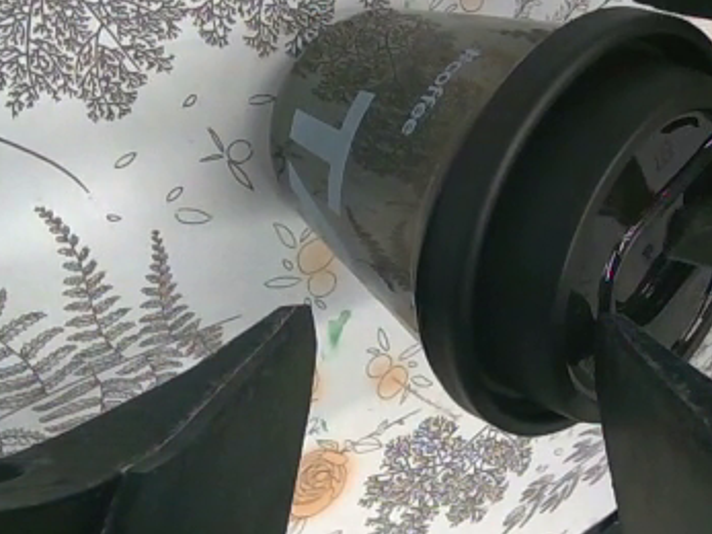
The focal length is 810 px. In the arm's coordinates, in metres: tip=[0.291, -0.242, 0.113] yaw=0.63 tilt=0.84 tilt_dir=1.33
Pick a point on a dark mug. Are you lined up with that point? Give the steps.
Dark mug: pixel (503, 173)
Spot straight below the gripper: (450, 330)
Offset right in the image ≈ 0.003 m
Offset up in the image ≈ 0.033 m
Image right, in the arm's axes = (cos(yaw), sin(yaw)) = (cos(0.63), sin(0.63)) = (0.808, 0.589)
Image up, in the arm's axes = (-sin(yaw), cos(yaw)) = (-0.589, 0.808)
Move = offset right × image right + offset up × image up = 0.003 × (0.808, 0.589) + 0.033 × (-0.589, 0.808) = (-0.017, 0.028) m
Target = tip + move = (0.291, -0.242) + (-0.017, 0.028) = (0.274, -0.214) m
Length of the move = √((-0.017)² + 0.028²) = 0.033 m
Lined up (within 0.02 m)? 0.033 ≥ 0.02, so no
